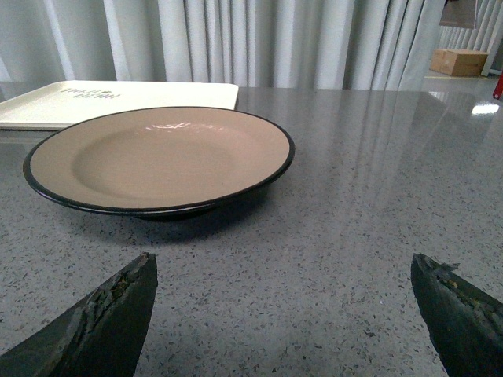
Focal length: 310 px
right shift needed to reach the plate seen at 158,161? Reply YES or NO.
NO
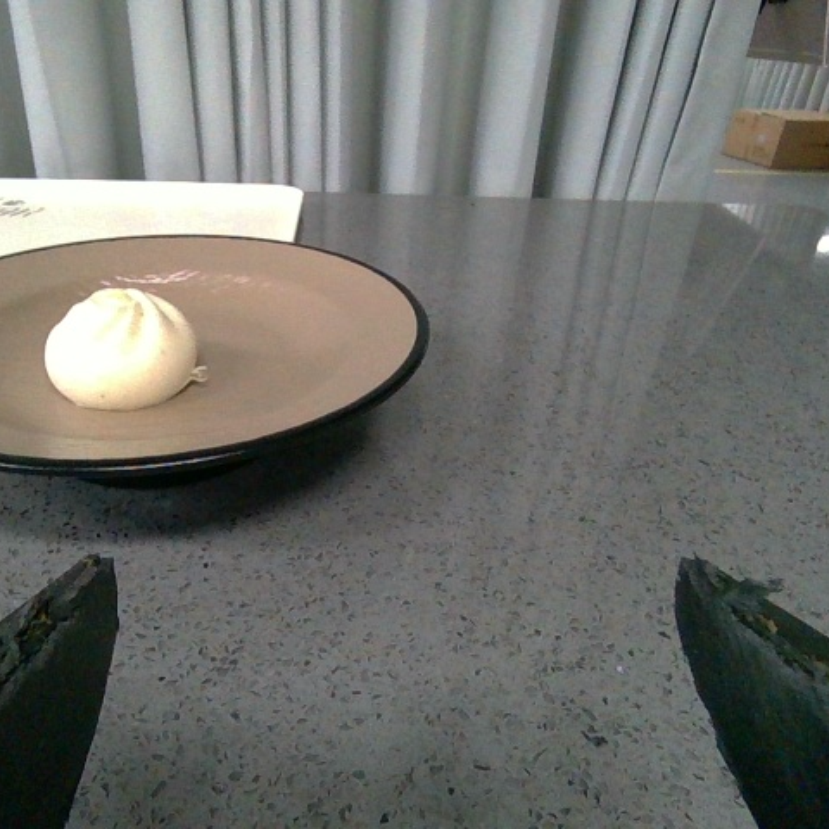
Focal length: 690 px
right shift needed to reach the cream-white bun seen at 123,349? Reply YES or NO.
NO
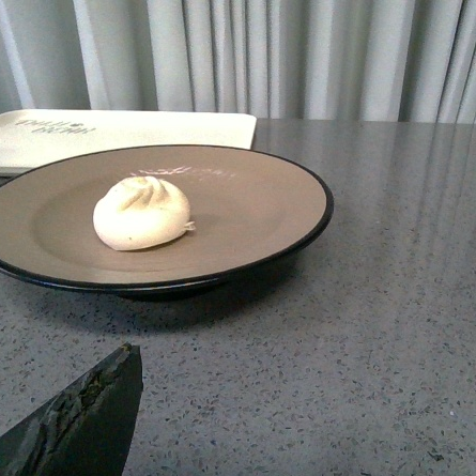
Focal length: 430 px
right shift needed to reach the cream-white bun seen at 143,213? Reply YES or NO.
NO
